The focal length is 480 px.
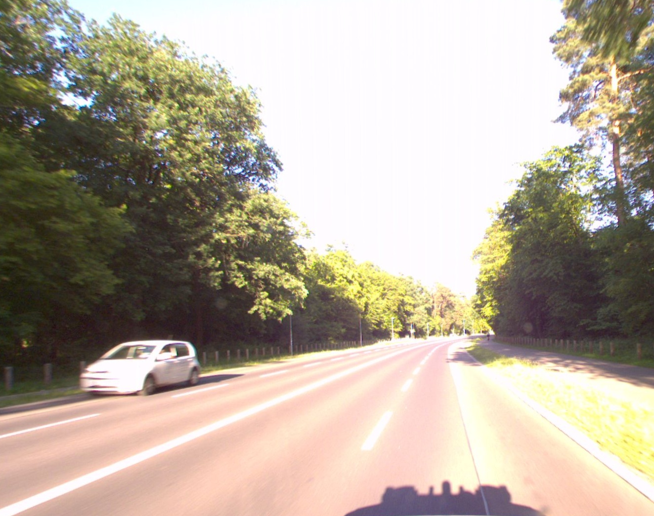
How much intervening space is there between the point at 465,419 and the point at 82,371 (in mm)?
18056

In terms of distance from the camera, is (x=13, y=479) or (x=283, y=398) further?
(x=283, y=398)

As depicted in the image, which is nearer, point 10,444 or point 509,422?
point 509,422

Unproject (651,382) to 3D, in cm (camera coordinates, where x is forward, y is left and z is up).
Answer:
(1089, -854, -314)

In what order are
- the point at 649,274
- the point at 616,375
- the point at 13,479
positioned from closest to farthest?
1. the point at 13,479
2. the point at 616,375
3. the point at 649,274

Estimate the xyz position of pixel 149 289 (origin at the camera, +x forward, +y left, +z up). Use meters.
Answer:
(29.98, 9.62, -1.98)

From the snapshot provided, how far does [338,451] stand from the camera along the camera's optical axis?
6277 millimetres

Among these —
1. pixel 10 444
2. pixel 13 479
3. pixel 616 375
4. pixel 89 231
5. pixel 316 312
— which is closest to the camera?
pixel 13 479

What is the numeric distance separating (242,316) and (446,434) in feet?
115

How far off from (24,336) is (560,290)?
94.2ft

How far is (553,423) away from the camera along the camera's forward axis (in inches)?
276

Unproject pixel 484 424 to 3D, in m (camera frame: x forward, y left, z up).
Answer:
(7.24, -2.57, -2.68)

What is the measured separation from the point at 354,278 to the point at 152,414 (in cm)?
6482

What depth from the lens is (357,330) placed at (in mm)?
78491

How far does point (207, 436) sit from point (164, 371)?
26.0 feet

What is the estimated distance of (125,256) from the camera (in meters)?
31.1

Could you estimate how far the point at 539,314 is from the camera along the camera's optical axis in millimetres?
42182

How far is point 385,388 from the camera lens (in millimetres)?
13006

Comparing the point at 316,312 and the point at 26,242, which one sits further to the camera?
the point at 316,312

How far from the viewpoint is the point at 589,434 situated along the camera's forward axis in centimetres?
617

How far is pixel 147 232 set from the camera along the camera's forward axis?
2898 cm

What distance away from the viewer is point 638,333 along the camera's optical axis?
2246 cm

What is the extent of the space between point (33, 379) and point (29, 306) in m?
3.03
